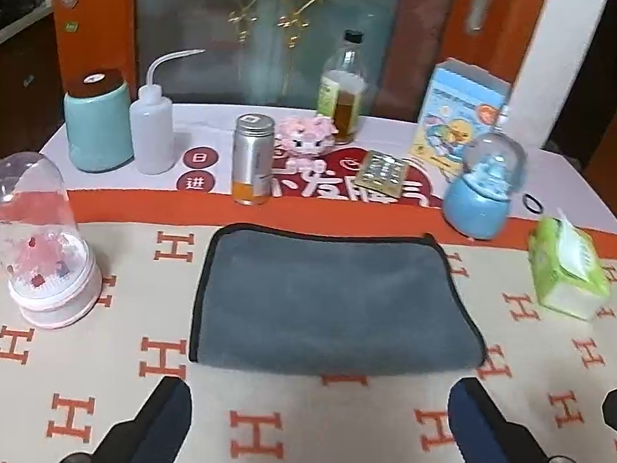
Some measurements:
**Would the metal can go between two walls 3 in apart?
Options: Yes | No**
Yes

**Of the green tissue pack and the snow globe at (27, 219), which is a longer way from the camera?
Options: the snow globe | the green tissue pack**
the green tissue pack

